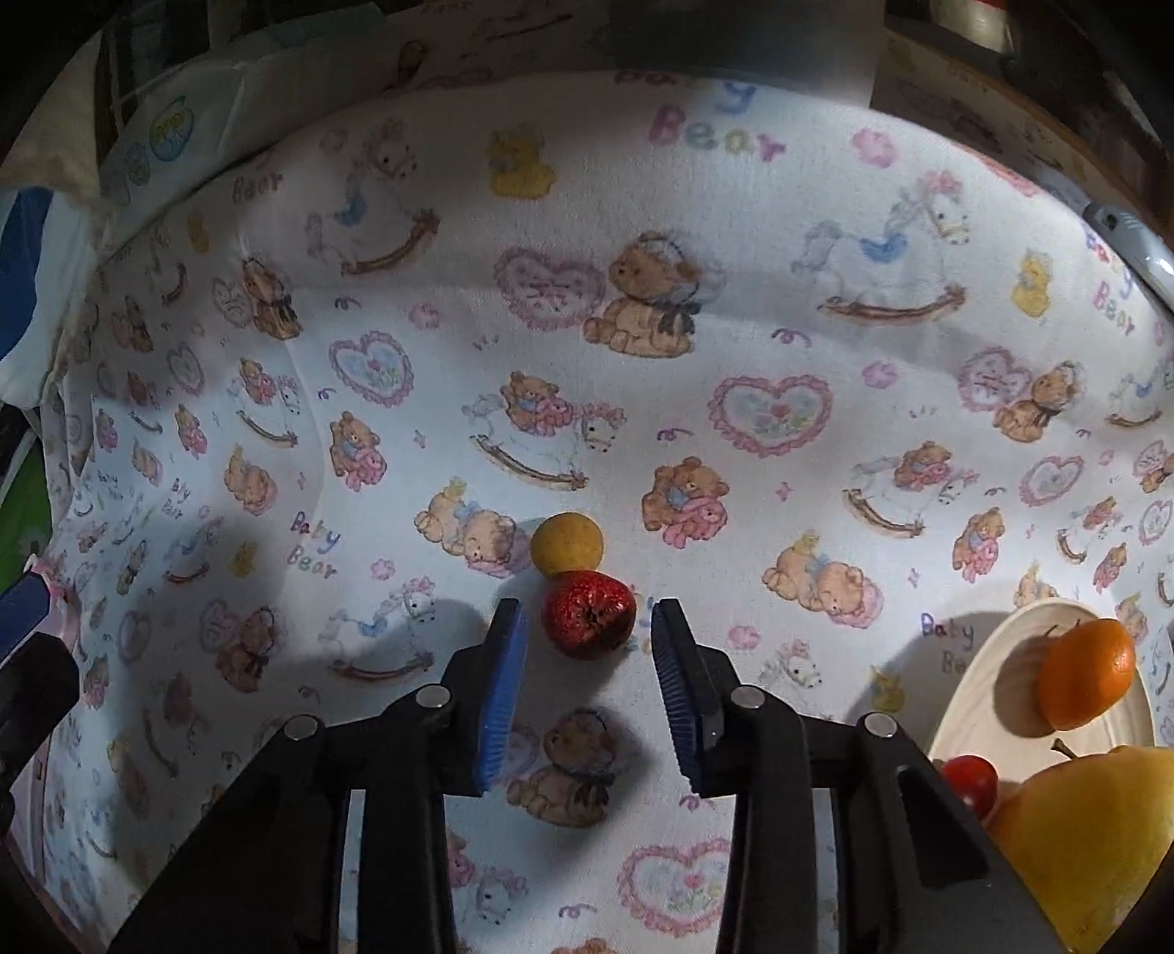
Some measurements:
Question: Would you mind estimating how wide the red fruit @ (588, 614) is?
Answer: ~2.6cm

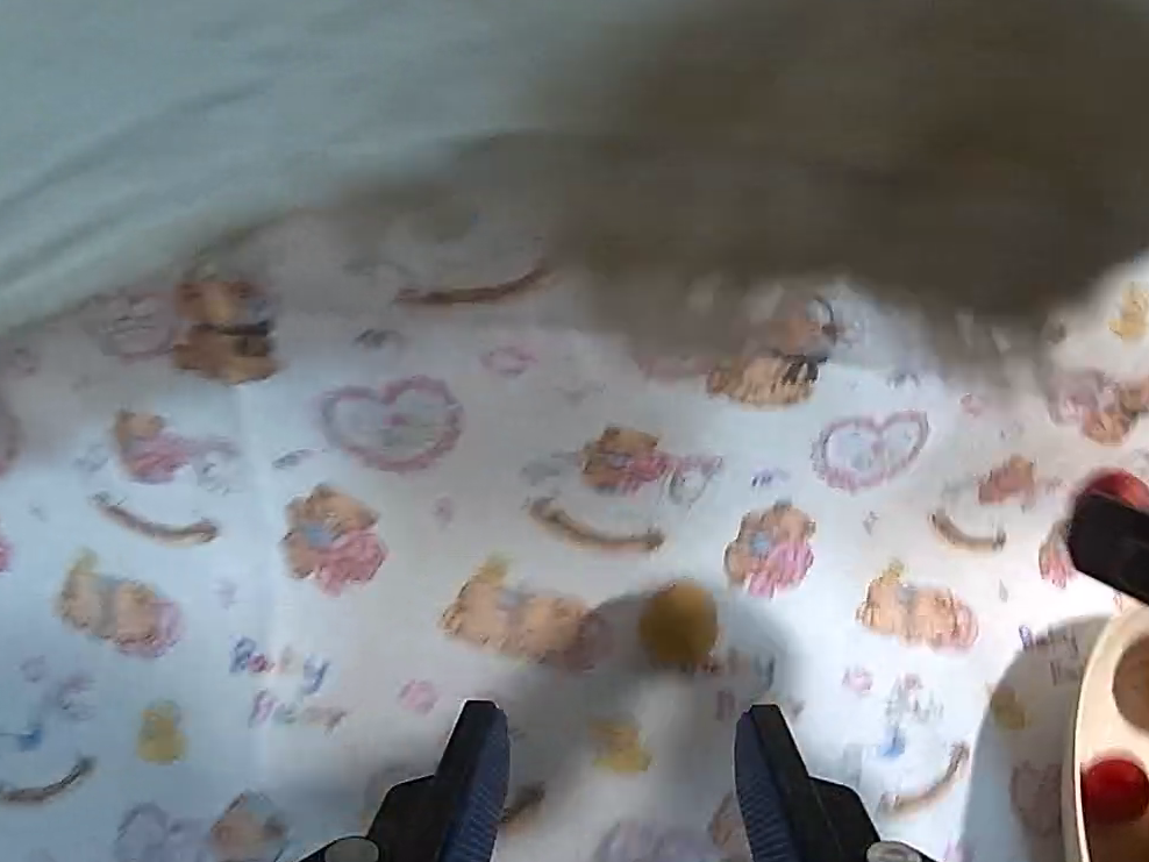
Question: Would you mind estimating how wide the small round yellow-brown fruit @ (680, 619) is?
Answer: ~2.4cm

